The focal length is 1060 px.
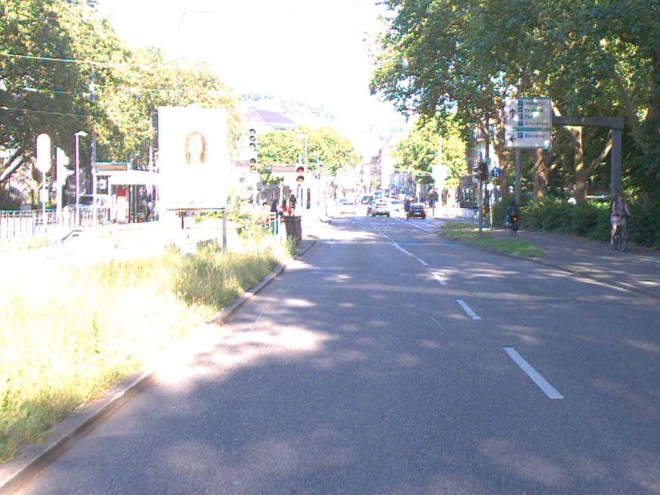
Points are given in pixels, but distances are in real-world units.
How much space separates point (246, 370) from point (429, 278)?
1186 centimetres

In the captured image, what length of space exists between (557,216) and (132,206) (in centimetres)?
2852

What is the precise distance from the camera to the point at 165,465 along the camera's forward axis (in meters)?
6.48

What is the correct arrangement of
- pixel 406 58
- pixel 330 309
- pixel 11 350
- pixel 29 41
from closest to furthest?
1. pixel 11 350
2. pixel 330 309
3. pixel 29 41
4. pixel 406 58

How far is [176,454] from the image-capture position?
680 centimetres

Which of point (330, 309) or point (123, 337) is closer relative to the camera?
point (123, 337)

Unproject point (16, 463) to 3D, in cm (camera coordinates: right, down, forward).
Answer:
(-175, 114, 612)

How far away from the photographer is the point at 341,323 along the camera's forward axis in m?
13.7

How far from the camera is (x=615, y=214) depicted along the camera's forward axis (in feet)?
110

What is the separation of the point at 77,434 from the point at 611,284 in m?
15.8

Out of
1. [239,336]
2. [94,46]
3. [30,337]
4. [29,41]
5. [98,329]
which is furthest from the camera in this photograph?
[94,46]

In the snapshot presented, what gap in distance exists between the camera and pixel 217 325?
42.3 feet

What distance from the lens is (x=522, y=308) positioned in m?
15.9

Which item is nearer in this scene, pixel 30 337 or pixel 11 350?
pixel 30 337

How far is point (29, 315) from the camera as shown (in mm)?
9841

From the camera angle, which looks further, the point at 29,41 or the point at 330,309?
the point at 29,41

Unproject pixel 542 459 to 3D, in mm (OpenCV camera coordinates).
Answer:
(1278, 1219, 6365)

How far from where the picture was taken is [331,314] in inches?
585

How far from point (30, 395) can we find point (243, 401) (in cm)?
168

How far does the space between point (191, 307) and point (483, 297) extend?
607 centimetres

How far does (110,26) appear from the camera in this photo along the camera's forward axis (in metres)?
77.2

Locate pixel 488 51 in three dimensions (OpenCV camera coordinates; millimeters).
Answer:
(4758, -5621, 31514)

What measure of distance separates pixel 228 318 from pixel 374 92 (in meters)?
52.1
